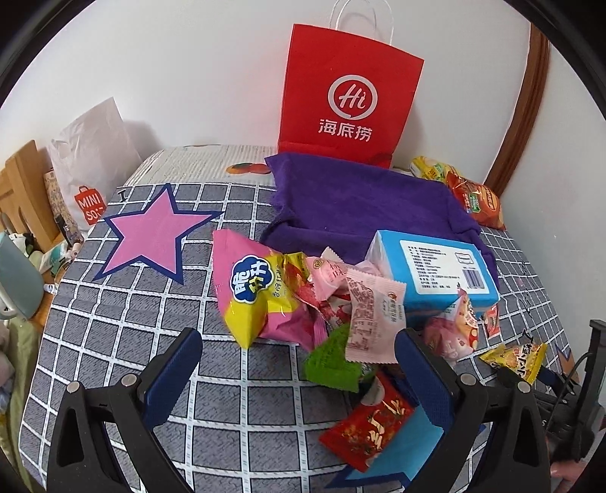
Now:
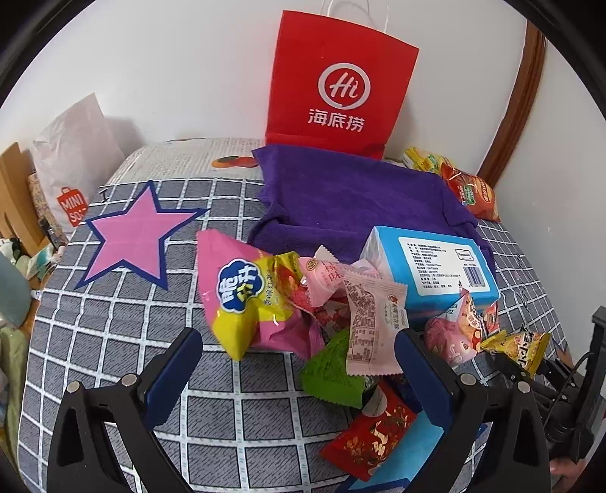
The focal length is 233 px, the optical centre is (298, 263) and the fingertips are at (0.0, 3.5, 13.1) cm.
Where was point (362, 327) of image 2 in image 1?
[361, 319]
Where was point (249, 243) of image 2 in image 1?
[261, 242]
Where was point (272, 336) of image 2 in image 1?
[279, 327]
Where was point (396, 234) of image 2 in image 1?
[398, 237]
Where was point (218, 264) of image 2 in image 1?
[232, 259]
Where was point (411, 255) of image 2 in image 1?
[411, 256]
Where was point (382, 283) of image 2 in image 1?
[382, 281]
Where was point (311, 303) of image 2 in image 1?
[316, 297]
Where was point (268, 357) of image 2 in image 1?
[275, 348]
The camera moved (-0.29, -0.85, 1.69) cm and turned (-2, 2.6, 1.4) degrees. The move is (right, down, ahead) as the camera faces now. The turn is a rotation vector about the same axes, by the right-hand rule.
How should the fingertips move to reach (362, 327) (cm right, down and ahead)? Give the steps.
Match in image 1: (361, 319)
Lens distortion: small
Without the rotation = (361, 319) rotated by (2, -2.6, -1.4) degrees = (351, 308)
Shift in y = 308 − 327 = -19 px
Pixels from centre = 308 − 263 = 45 px
Depth = (focal length × move down − pixels from centre × move ahead) / shift = (233 × (-0.85) − 45 × 1.69) / (-19) = (-198.05 − 76.05) / (-19) = -274.1 / (-19) = 14.4 cm
Right of the camera ≈ 4.2 cm
Down from the camera ≈ 4.2 cm
From the fingertips = (right, down, depth) − fingertips = (4.2, 4.2, 14.4) − (0.0, 3.5, 13.1) = (4.2, 0.7, 1.3) cm
If I closed now, would that point be between the fingertips? maybe
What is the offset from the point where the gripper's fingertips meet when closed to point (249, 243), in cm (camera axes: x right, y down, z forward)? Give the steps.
Match in image 1: (261, 242)
Lens distortion: small
Without the rotation = (261, 242) rotated by (2, -2.6, -1.4) degrees = (249, 235)
Shift in y = 235 − 243 = -8 px, too small to triangulate
Depth by eye ≈ 22.0 cm
Right of the camera = (x − centre x) × depth / focal length = (249 − 298) × 22.0 / 233 = -4.6 cm
Down from the camera = (y − centre y) × depth / focal length = (243 − 263) × 22.0 / 233 = -1.9 cm
From the fingertips = (right, down, depth) − fingertips = (-4.6, -1.9, 22.0) − (0.0, 3.5, 13.1) = (-4.6, -5.4, 8.9) cm
If I closed now, would that point be between the fingertips? no
